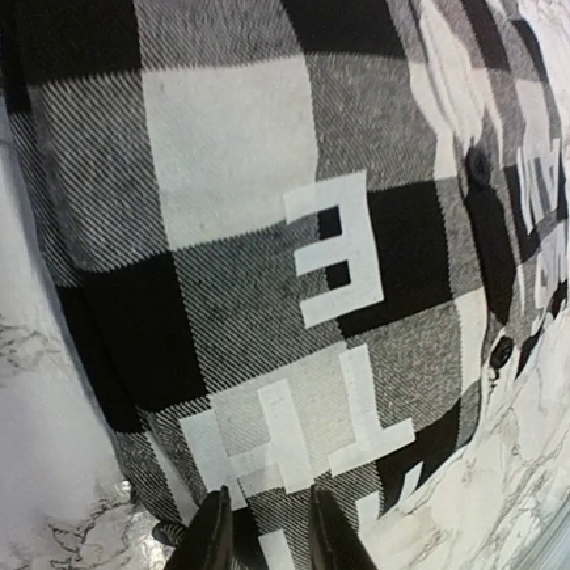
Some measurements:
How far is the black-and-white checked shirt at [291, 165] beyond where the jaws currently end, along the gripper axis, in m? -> 0.037 metres.
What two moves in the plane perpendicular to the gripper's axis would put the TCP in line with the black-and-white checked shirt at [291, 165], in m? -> Right by 0.005 metres, then up by 0.070 metres.
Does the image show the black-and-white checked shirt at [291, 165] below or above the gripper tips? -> Above.
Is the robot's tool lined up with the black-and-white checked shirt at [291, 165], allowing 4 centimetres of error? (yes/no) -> No.
